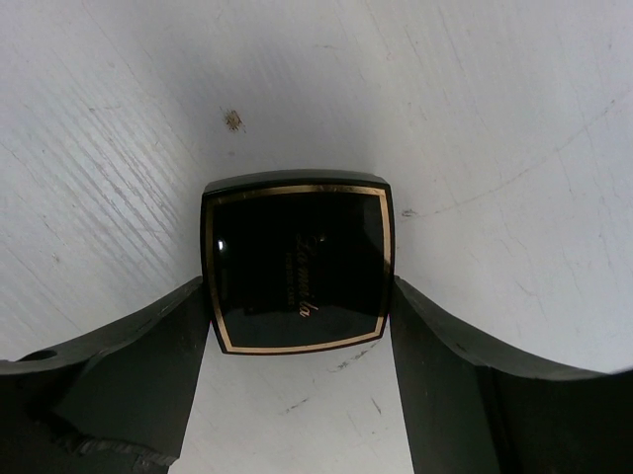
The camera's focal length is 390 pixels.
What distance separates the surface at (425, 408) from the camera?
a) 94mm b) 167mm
a) 94mm
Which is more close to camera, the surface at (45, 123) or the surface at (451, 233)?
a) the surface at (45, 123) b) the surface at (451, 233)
a) the surface at (45, 123)
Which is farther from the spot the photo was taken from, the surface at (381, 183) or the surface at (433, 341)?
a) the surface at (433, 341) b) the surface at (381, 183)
b) the surface at (381, 183)
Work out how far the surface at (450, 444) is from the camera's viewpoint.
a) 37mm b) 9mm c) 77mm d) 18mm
c) 77mm
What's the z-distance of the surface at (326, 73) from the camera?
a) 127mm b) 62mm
a) 127mm
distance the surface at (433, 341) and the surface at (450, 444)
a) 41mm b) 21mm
b) 21mm
